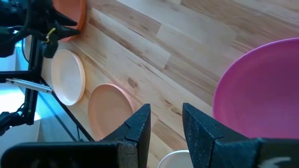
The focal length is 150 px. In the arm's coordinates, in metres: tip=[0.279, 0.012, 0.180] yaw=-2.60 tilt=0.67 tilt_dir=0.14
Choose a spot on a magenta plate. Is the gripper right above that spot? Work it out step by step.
Magenta plate: pixel (261, 88)
Where the gripper would land: (219, 86)
Offset right in the picture ≈ 0.056 m
Offset up in the picture ≈ -0.001 m
Picture right, in the arm's axes = (cos(yaw), sin(yaw)) = (cos(-2.60), sin(-2.60)) = (-0.857, -0.516)
Picture up, in the arm's axes = (-sin(yaw), cos(yaw)) = (0.516, -0.857)
Move = offset right × picture right + offset up × picture up = 0.056 × (-0.857, -0.516) + (-0.001) × (0.516, -0.857) = (-0.049, -0.028) m
New position = tip + move = (0.279, 0.012) + (-0.049, -0.028) = (0.230, -0.016) m
Length of the move = √((-0.049)² + (-0.028)²) = 0.056 m
Lined up (within 0.02 m)? 0.056 ≥ 0.02, so no
